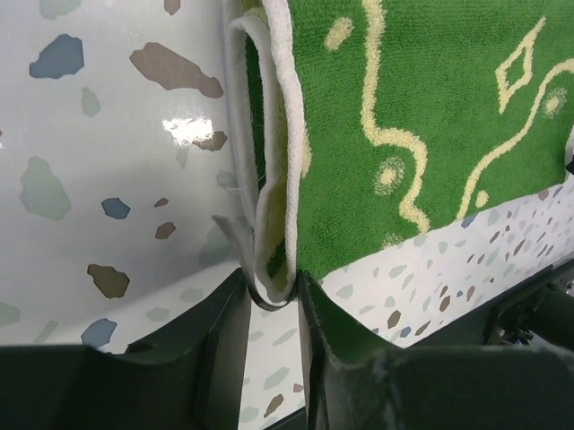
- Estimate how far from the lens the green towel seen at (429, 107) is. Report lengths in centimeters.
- About 16.0 cm
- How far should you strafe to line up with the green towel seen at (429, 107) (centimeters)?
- Right by 7.1 cm
